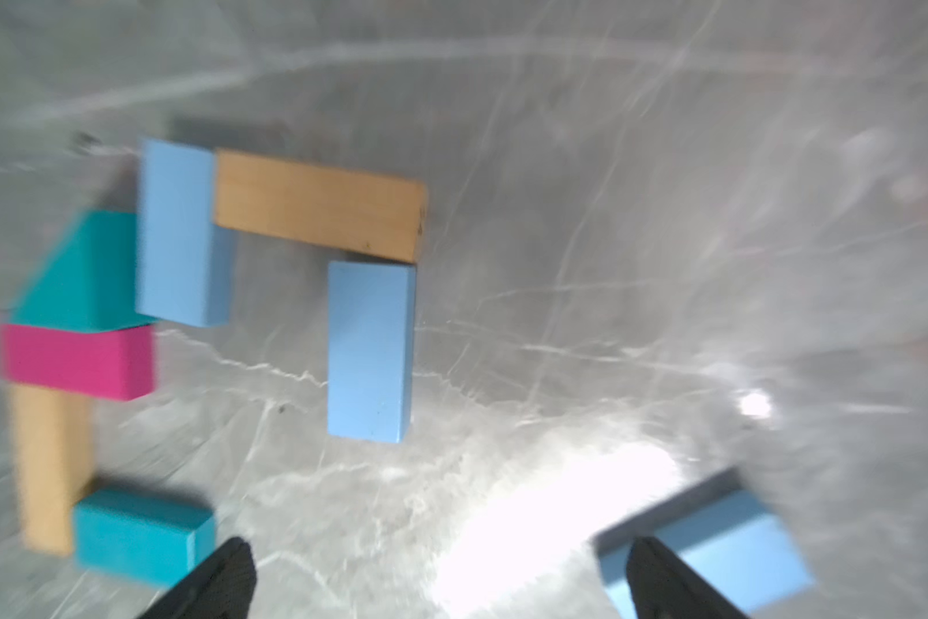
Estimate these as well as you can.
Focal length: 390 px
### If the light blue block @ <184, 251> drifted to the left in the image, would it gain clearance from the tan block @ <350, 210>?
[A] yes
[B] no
[A]

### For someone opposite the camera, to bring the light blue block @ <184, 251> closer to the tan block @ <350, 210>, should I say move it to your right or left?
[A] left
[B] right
[A]

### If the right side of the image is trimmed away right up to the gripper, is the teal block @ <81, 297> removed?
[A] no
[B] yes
[A]

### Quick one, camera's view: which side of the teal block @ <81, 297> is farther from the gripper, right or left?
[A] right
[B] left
[B]

